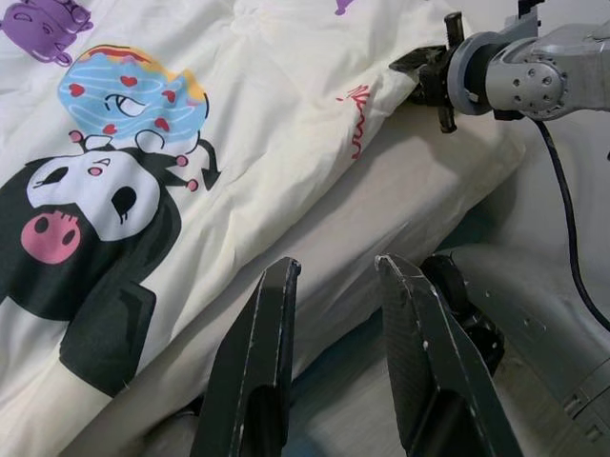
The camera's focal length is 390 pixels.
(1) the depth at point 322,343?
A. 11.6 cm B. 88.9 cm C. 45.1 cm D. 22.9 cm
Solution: C
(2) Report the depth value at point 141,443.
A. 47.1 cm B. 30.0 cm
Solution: B
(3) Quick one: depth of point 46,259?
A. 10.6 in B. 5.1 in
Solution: A
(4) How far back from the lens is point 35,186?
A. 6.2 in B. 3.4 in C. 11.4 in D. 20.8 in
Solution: C
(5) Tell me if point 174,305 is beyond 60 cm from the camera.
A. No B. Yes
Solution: A
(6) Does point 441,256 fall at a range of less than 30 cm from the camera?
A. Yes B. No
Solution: B
